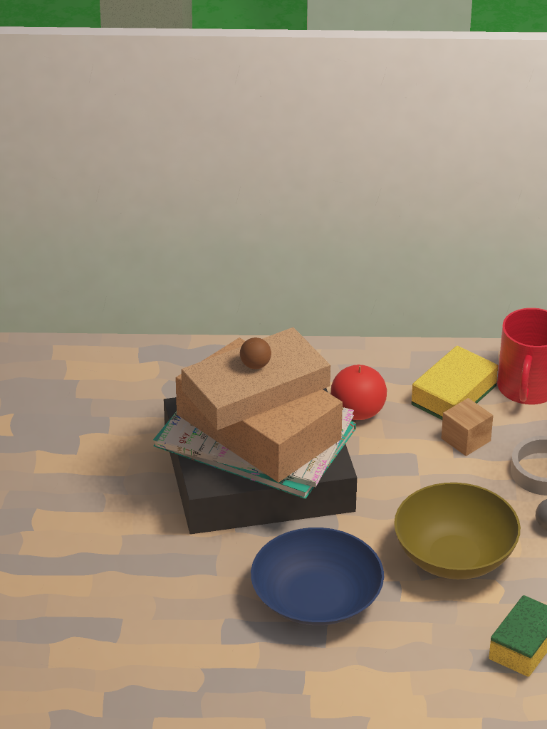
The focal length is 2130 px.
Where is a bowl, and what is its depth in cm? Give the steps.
Location: (456, 530)
Opposite edges: (395, 531), (520, 531)
Size in pixels = 520 - 395 = 125 px
Real size: about 15.6 cm
Distance from the camera = focal length * real size / size in pixels = 2130 * 15.6 / 125 = 265.8 cm
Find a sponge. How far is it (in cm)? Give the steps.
Location: (521, 637)
Opposite edges: (508, 667), (538, 601)
Size in pixels = sqrt((538 - 508)^2 + (667 - 601)^2) = 72 px
Real size: about 9.1 cm
Distance from the camera = focal length * real size / size in pixels = 2130 * 9.1 / 72 = 269.2 cm
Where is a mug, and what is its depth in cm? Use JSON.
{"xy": [524, 357], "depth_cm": 287.4}
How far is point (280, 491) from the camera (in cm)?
270.6
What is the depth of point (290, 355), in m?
2.71
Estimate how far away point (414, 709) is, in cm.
249.8
